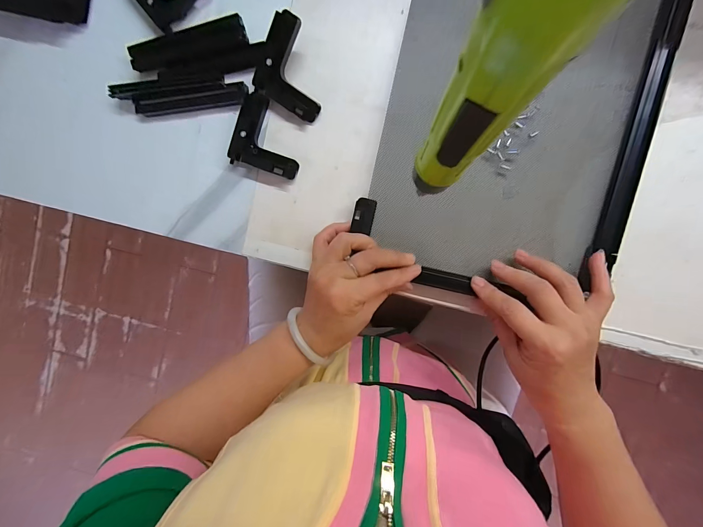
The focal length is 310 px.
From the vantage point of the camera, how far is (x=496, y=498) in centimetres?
21.6

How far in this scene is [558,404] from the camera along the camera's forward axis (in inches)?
10.28

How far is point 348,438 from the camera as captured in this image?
22.5 centimetres

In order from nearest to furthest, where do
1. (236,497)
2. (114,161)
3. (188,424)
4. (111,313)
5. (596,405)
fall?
1. (236,497)
2. (596,405)
3. (188,424)
4. (114,161)
5. (111,313)

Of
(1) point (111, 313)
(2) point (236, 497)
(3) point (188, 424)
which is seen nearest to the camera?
(2) point (236, 497)

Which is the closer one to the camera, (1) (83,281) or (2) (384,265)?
(2) (384,265)

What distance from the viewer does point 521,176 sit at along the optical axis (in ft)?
1.018

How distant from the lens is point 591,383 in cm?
27.5

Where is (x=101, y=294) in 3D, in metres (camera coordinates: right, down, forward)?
(-0.953, 0.119, 1.189)

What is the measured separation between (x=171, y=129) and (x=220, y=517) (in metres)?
0.365

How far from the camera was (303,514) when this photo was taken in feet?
0.613

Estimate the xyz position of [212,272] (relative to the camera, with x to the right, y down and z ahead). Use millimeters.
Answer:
(-519, 34, 1160)

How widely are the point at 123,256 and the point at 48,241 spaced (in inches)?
12.15

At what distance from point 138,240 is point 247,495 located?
124.9cm

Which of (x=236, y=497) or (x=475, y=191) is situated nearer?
(x=236, y=497)

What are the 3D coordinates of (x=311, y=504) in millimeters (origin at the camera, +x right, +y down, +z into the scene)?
(-25, 149, 192)

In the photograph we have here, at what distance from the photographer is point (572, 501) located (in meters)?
0.288

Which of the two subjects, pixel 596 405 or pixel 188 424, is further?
pixel 188 424

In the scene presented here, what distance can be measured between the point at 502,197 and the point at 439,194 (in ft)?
0.204

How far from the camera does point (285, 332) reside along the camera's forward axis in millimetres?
323

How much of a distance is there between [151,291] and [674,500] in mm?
2117

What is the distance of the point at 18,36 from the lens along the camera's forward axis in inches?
14.53

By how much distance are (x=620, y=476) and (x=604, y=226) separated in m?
0.221
